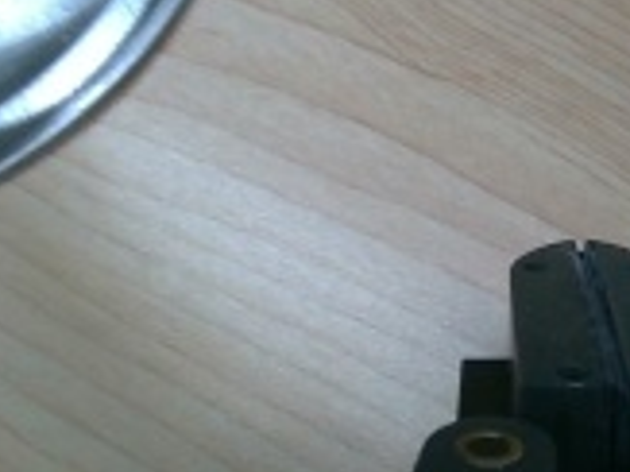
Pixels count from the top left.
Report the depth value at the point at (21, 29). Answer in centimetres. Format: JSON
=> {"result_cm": 15.4}
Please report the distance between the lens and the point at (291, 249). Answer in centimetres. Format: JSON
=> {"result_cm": 13.5}
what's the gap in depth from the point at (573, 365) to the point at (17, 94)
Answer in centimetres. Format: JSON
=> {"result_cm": 7.4}
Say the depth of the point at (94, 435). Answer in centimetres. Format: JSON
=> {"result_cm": 12.9}
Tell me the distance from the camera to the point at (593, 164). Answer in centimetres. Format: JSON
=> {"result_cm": 13.2}
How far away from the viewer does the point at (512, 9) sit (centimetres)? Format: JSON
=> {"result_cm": 14.5}
